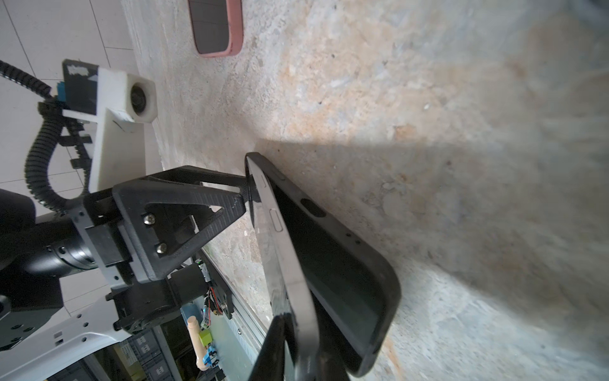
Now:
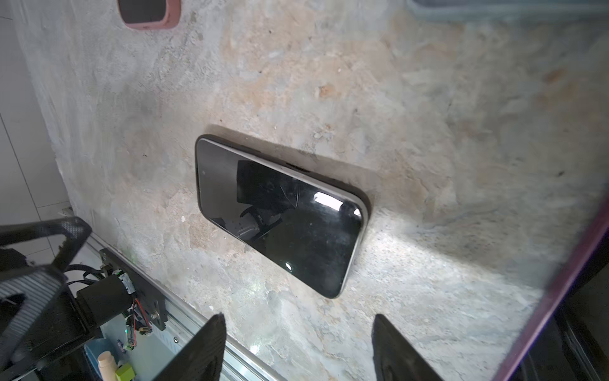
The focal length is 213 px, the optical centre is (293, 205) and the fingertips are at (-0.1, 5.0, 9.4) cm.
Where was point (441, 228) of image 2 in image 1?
[591, 367]
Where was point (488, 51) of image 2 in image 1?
out of view
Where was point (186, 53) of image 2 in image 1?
[248, 80]
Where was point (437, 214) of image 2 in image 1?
[588, 345]
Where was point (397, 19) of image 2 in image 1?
[545, 29]
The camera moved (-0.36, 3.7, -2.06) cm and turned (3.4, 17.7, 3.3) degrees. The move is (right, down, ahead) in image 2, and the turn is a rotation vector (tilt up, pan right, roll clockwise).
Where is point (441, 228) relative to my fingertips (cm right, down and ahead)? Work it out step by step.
In image 1: (591, 367)
Lens distortion: small, but non-square pixels can throw off triangulation
Depth ~ 11.3 cm
Right of the camera = (x - centre x) * depth / focal length = (441 - 293) * 11.3 / 213 = 7.9 cm
Down from the camera = (y - centre y) * depth / focal length = (228 - 205) * 11.3 / 213 = 1.2 cm
From the fingertips = (right, down, depth) - fingertips = (7.9, 1.2, 11.3) - (-0.1, 5.0, 9.4) = (8.0, -3.8, 1.9) cm
Would closing now pinch that exact spot? no
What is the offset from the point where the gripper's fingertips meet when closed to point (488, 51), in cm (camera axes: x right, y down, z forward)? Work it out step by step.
In image 1: out of view, so can't triangulate
Depth ~ 8.7 cm
Right of the camera ~ 8.0 cm
Down from the camera ~ -5.9 cm
From the fingertips = (right, down, depth) - fingertips = (8.0, -5.9, 8.7) - (-0.1, 5.0, 9.4) = (8.1, -10.9, -0.7) cm
Would closing now pinch that exact spot? no
